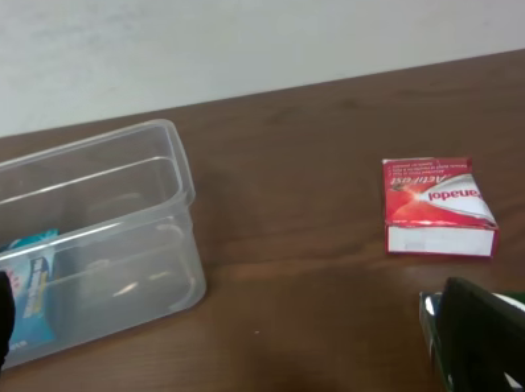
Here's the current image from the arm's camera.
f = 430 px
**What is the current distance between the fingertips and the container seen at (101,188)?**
~30.5 cm

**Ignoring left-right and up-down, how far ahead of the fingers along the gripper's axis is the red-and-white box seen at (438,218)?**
~17.8 cm

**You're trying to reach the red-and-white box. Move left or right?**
right

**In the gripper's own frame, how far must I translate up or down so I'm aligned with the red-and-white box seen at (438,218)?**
down: 9.2 cm

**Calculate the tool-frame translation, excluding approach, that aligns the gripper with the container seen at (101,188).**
left: 11.1 cm, then down: 11.5 cm

